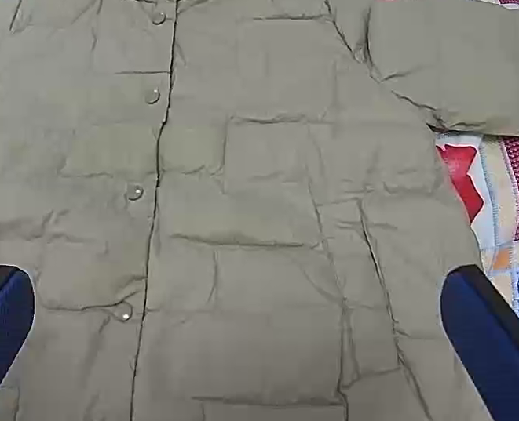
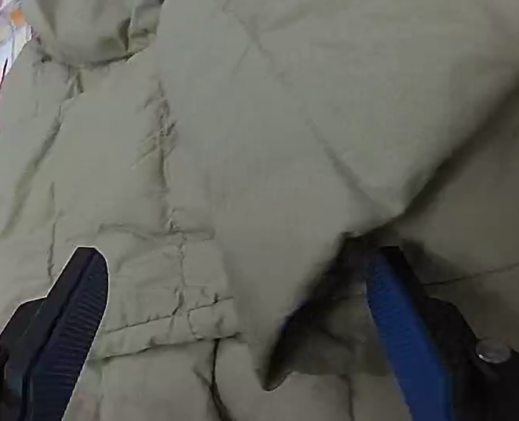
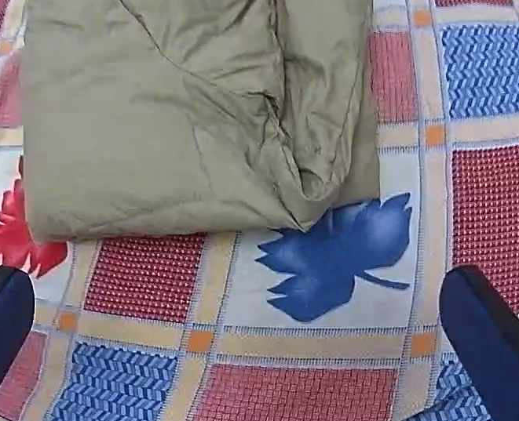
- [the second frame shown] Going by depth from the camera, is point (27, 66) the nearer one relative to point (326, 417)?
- no
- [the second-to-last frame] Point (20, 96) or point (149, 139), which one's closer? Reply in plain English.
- Point (149, 139) is nearer the lens.
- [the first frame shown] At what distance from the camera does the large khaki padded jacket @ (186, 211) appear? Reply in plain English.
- The depth is 39.7cm.
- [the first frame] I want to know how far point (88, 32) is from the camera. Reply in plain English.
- 47.1cm from the camera.
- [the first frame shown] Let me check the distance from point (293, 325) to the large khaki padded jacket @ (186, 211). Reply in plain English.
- That's roughly 12.8cm.
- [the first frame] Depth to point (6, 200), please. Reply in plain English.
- Somewhere near 39.1cm.
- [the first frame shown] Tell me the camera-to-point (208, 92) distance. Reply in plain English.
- 44.7cm, roughly.
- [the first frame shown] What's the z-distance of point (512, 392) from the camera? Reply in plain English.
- The camera is 8.0cm from point (512, 392).
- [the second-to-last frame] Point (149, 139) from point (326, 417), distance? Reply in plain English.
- It's about 14.2cm.
